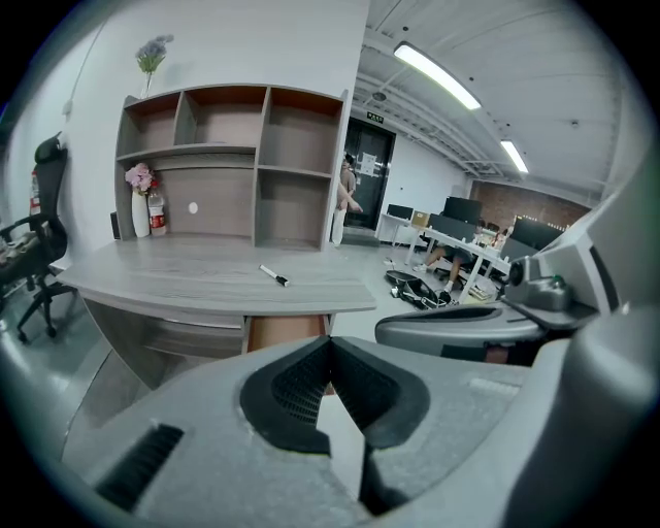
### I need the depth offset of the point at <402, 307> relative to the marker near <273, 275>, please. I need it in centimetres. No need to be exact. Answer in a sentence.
The offset in depth of the point at <402, 307> relative to the marker near <273, 275> is 113 centimetres.

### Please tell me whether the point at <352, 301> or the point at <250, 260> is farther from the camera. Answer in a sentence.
Ranking the point at <352, 301> and the point at <250, 260> by depth, the farther comes out as the point at <250, 260>.

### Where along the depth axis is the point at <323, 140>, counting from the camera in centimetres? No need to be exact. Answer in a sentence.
The distance from the camera to the point at <323, 140> is 52 centimetres.

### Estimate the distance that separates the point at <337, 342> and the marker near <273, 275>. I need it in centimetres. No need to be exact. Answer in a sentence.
The point at <337, 342> and the marker near <273, 275> sit about 30 centimetres from each other.

